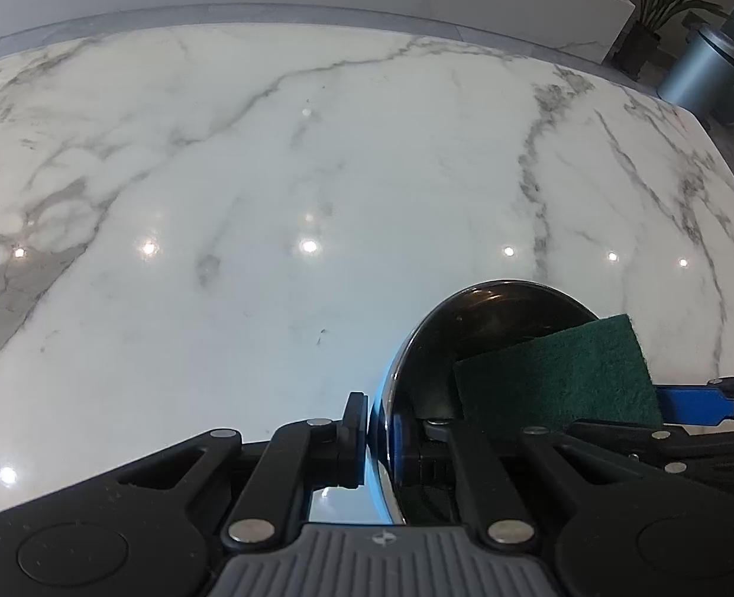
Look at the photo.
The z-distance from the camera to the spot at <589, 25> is 47.8 in.
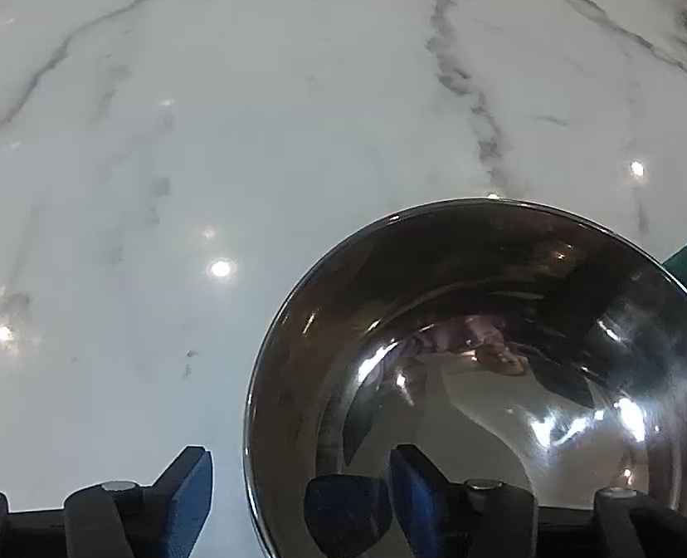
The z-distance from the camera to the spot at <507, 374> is 7.3 in.
